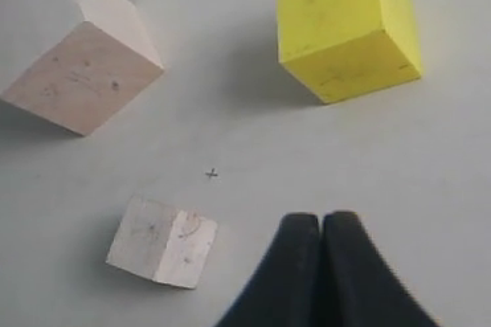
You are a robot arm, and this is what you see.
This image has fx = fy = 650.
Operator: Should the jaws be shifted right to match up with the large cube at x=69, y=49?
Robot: no
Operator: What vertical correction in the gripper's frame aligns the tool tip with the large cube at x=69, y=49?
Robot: 0.053 m down
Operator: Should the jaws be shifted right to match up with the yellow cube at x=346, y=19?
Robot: yes
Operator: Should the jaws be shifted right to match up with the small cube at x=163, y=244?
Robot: no
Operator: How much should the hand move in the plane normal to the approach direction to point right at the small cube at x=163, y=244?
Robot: 0.080 m left and 0.134 m down
